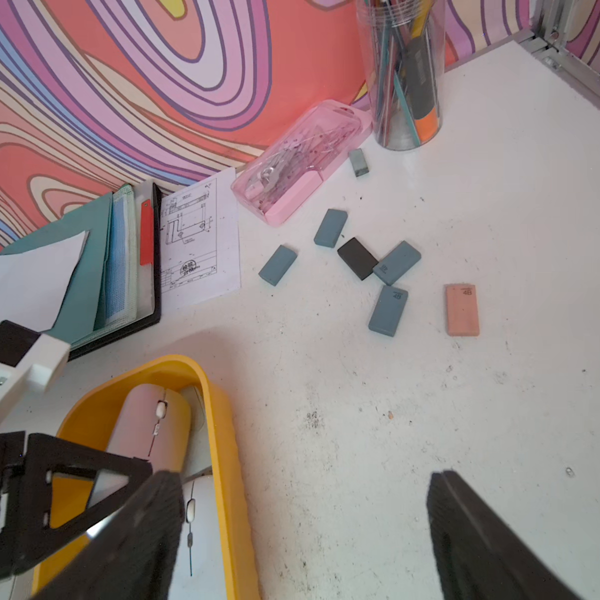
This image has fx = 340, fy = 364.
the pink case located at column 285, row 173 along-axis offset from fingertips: 0.420 m
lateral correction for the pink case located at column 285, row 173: left
